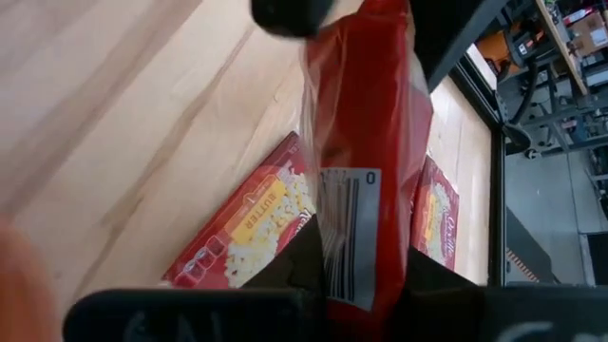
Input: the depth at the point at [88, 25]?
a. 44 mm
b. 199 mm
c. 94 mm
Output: b
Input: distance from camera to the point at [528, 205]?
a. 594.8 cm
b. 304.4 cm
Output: b
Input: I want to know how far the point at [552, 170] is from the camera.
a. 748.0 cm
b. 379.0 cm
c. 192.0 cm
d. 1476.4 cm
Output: b
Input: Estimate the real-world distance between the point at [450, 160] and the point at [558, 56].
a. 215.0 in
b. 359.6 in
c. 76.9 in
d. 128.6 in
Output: d
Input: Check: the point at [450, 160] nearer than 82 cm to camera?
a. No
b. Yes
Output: b
